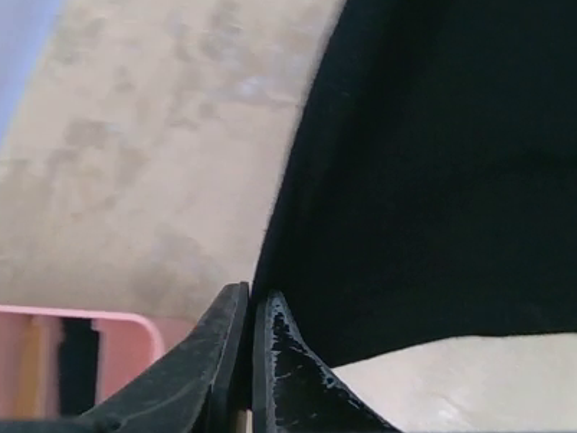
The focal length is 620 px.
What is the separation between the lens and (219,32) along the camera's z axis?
0.54 meters

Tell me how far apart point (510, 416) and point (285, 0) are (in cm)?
36.7

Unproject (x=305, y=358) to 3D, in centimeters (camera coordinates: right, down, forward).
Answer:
(0.3, 2.2, 9.5)

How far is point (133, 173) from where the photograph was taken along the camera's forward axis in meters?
0.57

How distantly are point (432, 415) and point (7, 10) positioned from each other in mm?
528

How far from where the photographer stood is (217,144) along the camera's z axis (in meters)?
0.54

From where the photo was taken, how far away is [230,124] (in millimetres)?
532

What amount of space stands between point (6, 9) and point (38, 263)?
248 millimetres

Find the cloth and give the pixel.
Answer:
[560,91]

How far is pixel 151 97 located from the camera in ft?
1.85

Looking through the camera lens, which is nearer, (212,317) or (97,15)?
(212,317)

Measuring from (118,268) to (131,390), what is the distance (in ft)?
1.64

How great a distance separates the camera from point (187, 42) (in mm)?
555

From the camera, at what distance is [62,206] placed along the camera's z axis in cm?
59.5

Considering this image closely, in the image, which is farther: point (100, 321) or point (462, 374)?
point (100, 321)

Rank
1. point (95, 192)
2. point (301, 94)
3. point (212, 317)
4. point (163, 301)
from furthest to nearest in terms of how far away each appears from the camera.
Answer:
1. point (95, 192)
2. point (163, 301)
3. point (301, 94)
4. point (212, 317)

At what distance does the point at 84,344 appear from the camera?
49.0cm

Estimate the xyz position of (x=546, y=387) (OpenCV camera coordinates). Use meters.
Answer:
(0.175, 0.116, 0.425)
